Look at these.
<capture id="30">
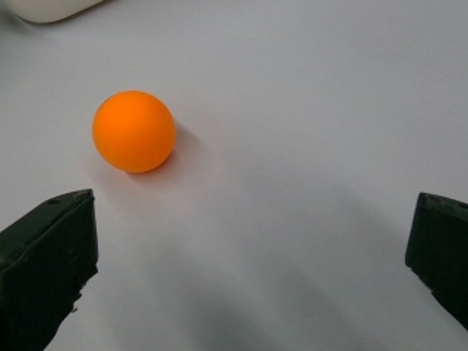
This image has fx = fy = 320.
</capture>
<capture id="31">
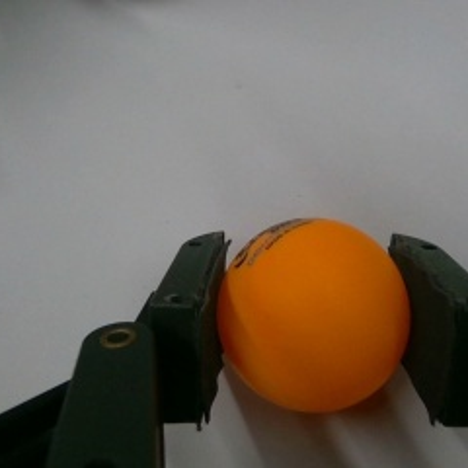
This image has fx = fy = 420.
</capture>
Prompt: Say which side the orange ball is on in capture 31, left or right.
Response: right

